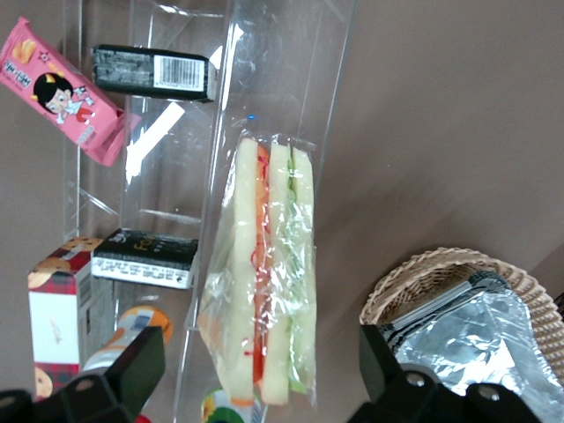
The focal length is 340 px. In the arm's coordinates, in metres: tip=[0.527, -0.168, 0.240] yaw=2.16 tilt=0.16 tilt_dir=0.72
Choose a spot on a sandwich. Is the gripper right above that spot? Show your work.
Sandwich: pixel (264, 291)
Where the gripper would land: (265, 310)
Offset right in the image ≈ -0.001 m
Offset up in the image ≈ 0.006 m
Image right, in the arm's axes = (cos(yaw), sin(yaw)) = (cos(2.16), sin(2.16)) = (-0.556, 0.831)
Image up, in the arm's axes = (-sin(yaw), cos(yaw)) = (-0.831, -0.556)
Move = offset right · image right + offset up · image up = -0.001 · (-0.556, 0.831) + 0.006 · (-0.831, -0.556) = (-0.004, -0.004) m
New position = tip + move = (0.527, -0.168) + (-0.004, -0.004) = (0.523, -0.172) m
Distance to move = √((-0.004)² + (-0.004)²) = 0.006 m
Lined up (within 0.02 m)? 0.006 < 0.02, so yes
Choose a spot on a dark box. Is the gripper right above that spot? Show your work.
Dark box: pixel (145, 258)
Where the gripper would land: (265, 310)
Offset right in the image ≈ -0.096 m
Offset up in the image ≈ -0.010 m (measured parallel to the ground, though from here the point appears above the landing spot)
Image right, in the arm's axes = (cos(yaw), sin(yaw)) = (cos(2.16), sin(2.16)) = (-0.556, 0.831)
Image up, in the arm's axes = (-sin(yaw), cos(yaw)) = (-0.831, -0.556)
Move = offset right · image right + offset up · image up = -0.096 · (-0.556, 0.831) + (-0.010) · (-0.831, -0.556) = (0.062, -0.074) m
New position = tip + move = (0.527, -0.168) + (0.062, -0.074) = (0.589, -0.242) m
Distance to move = √(0.062² + (-0.074)²) = 0.097 m
Lined up (within 0.02 m)? 0.097 ≥ 0.02, so no
